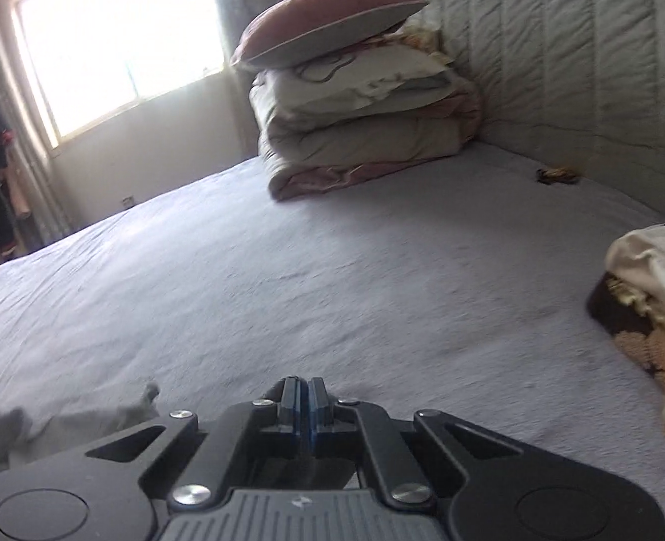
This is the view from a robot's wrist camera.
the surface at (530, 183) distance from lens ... 59.7 cm
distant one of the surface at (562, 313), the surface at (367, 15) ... the surface at (367, 15)
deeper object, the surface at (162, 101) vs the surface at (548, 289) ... the surface at (162, 101)
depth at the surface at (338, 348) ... 37.5 cm
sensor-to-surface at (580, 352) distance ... 27.8 cm
